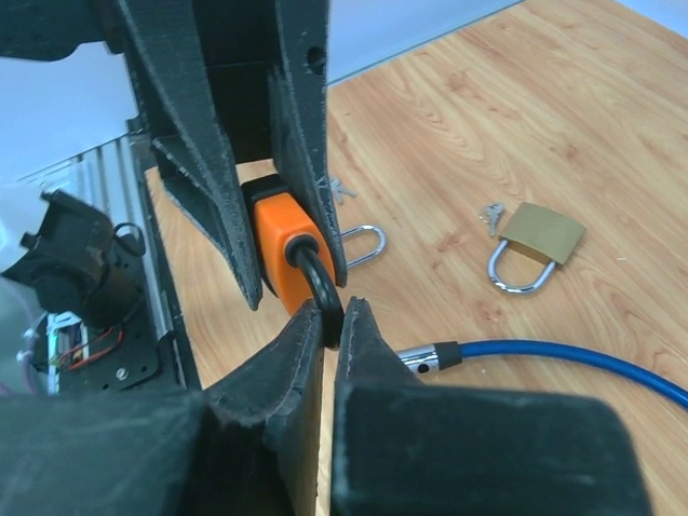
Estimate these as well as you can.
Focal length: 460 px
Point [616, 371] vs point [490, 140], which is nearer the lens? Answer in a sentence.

It looks like point [616, 371] is nearer.

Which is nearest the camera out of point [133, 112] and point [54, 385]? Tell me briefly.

Point [54, 385], I think.

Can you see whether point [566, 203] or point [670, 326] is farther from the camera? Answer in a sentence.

The farther one is point [566, 203].

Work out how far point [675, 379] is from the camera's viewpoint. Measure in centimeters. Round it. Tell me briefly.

Depth: 37 cm.

